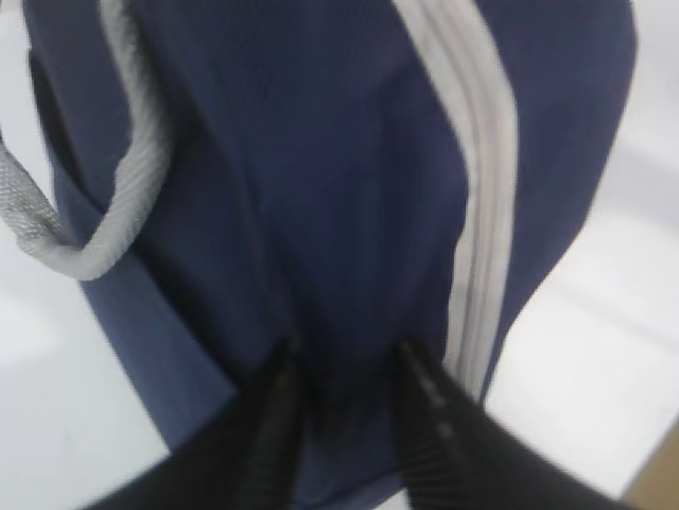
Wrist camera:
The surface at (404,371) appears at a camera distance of 102 mm.
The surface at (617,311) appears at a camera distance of 328 mm.
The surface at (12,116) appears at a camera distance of 376 mm.
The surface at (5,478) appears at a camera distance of 263 mm.
